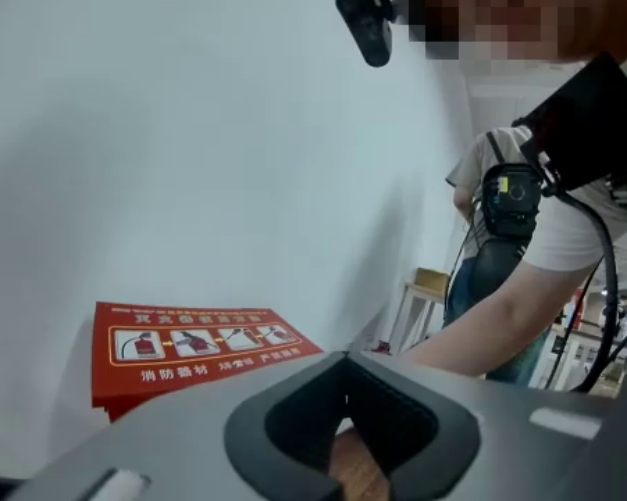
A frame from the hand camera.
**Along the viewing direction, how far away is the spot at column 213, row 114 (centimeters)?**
33.9

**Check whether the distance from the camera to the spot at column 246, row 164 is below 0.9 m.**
yes

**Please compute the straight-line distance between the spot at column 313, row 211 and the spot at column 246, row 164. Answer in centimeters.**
20.7

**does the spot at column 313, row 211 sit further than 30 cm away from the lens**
yes

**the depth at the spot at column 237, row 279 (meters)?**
0.444

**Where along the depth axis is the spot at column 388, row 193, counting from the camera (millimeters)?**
781

